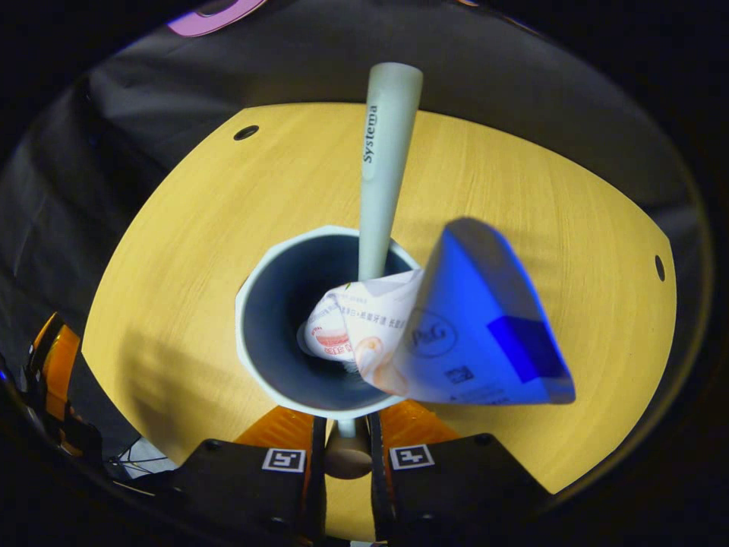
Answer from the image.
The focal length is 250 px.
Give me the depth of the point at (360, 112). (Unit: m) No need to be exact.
0.33m.

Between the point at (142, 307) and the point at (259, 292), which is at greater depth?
The point at (142, 307).

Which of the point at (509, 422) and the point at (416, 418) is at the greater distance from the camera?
The point at (509, 422).

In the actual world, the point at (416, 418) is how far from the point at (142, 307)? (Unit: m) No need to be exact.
0.35m.

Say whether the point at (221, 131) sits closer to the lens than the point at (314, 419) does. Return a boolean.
False

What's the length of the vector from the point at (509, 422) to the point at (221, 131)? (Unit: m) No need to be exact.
0.69m.

